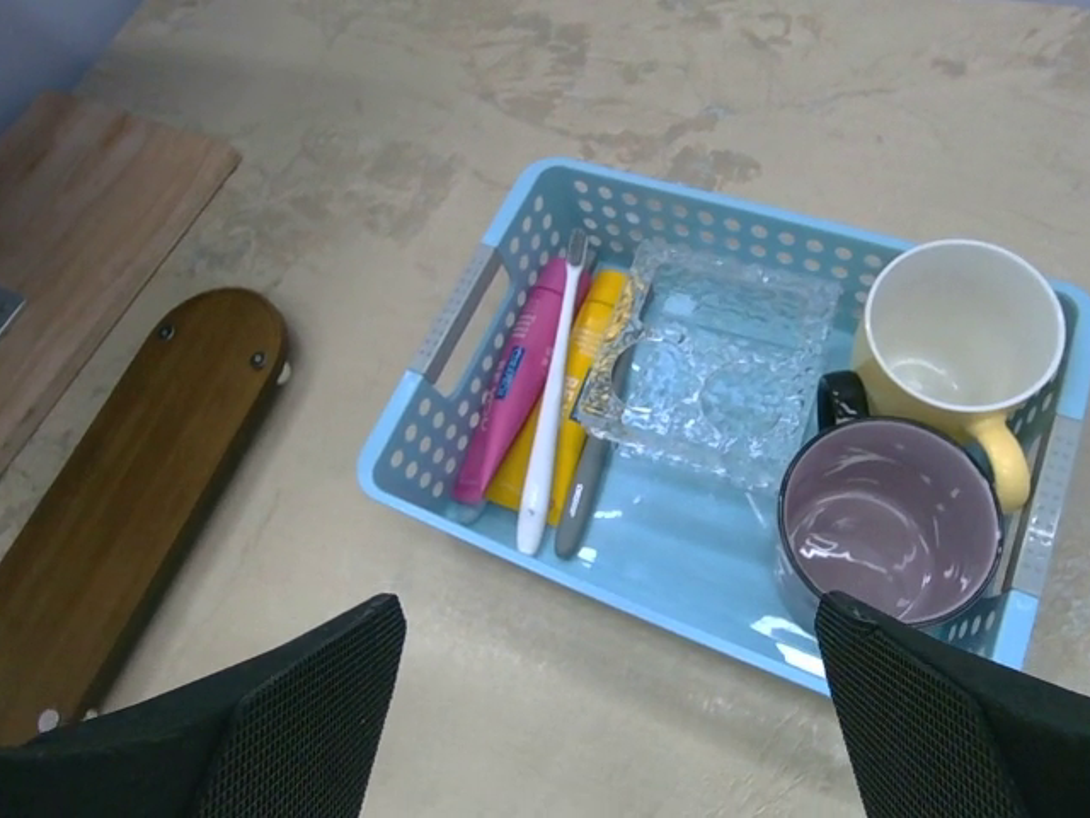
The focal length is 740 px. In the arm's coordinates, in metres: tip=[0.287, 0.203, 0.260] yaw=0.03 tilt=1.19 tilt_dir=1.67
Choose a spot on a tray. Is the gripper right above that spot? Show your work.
Tray: pixel (675, 558)
Going straight down, the gripper lands at: (699, 701)
Error right in the image ≈ -0.009 m
Error up in the image ≈ 0.071 m
Image right, in the arm's axes = (cos(yaw), sin(yaw)) = (cos(0.03), sin(0.03)) = (1.000, 0.030)
Image up, in the arm's axes = (-sin(yaw), cos(yaw)) = (-0.030, 1.000)
Move = error right · image right + error up · image up = -0.009 · (1.000, 0.030) + 0.071 · (-0.030, 1.000) = (-0.011, 0.071) m
Goal = tip + move = (0.287, 0.203) + (-0.011, 0.071) = (0.276, 0.274) m
Distance to move = √((-0.011)² + 0.071²) = 0.072 m
Lined up (within 0.02 m)? 0.072 ≥ 0.02, so no
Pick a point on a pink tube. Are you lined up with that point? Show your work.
Pink tube: pixel (520, 375)
Going straight down, the gripper lands at: (699, 701)
Error right in the image ≈ -0.086 m
Error up in the image ≈ 0.167 m
Image right, in the arm's axes = (cos(yaw), sin(yaw)) = (cos(0.03), sin(0.03)) = (1.000, 0.030)
Image up, in the arm's axes = (-sin(yaw), cos(yaw)) = (-0.030, 1.000)
Move = error right · image right + error up · image up = -0.086 · (1.000, 0.030) + 0.167 · (-0.030, 1.000) = (-0.091, 0.164) m
Goal = tip + move = (0.287, 0.203) + (-0.091, 0.164) = (0.196, 0.367) m
Distance to move = √((-0.091)² + 0.164²) = 0.188 m
Lined up (within 0.02 m)? 0.188 ≥ 0.02, so no
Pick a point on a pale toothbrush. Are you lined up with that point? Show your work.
Pale toothbrush: pixel (550, 413)
Going straight down, the gripper lands at: (699, 701)
Error right in the image ≈ -0.072 m
Error up in the image ≈ 0.148 m
Image right, in the arm's axes = (cos(yaw), sin(yaw)) = (cos(0.03), sin(0.03)) = (1.000, 0.030)
Image up, in the arm's axes = (-sin(yaw), cos(yaw)) = (-0.030, 1.000)
Move = error right · image right + error up · image up = -0.072 · (1.000, 0.030) + 0.148 · (-0.030, 1.000) = (-0.076, 0.146) m
Goal = tip + move = (0.287, 0.203) + (-0.076, 0.146) = (0.211, 0.349) m
Distance to move = √((-0.076)² + 0.146²) = 0.165 m
Lined up (within 0.02 m)? 0.165 ≥ 0.02, so no
